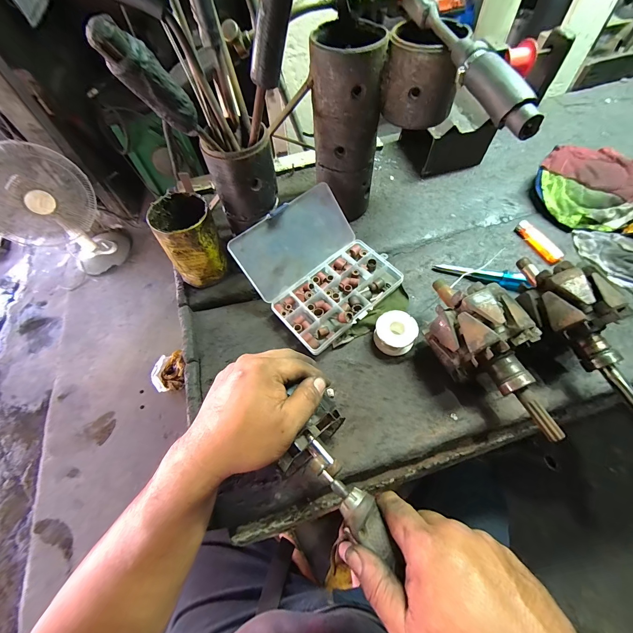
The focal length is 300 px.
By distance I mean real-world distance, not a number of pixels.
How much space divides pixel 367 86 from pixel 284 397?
359 mm

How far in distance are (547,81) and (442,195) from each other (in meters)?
0.306

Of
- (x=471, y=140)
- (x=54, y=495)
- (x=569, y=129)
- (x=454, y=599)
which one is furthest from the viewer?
(x=54, y=495)

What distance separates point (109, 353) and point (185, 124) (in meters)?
1.387

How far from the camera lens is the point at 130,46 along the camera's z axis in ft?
0.702

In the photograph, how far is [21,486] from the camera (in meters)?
1.276

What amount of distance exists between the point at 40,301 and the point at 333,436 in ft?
7.445

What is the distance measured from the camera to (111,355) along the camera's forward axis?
1.339m

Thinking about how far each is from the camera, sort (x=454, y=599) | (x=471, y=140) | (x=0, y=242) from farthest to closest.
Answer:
(x=0, y=242) → (x=471, y=140) → (x=454, y=599)

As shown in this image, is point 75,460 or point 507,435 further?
point 75,460

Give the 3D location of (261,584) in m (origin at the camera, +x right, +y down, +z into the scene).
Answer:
(-0.090, 0.433, 0.482)

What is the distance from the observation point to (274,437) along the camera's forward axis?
0.822 feet

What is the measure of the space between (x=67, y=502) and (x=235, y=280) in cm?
119.8

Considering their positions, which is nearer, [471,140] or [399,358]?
[399,358]

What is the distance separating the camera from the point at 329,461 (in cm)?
29.4

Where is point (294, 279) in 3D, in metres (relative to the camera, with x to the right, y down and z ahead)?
(-0.033, -0.054, 0.436)

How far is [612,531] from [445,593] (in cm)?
127.4

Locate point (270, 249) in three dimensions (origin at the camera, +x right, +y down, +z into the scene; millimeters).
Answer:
(-64, -94, 420)

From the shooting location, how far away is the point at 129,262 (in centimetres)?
169.4

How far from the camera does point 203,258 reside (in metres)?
0.411

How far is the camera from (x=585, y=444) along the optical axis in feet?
3.467

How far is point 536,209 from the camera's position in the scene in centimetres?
50.5

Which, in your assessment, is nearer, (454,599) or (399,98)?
(454,599)
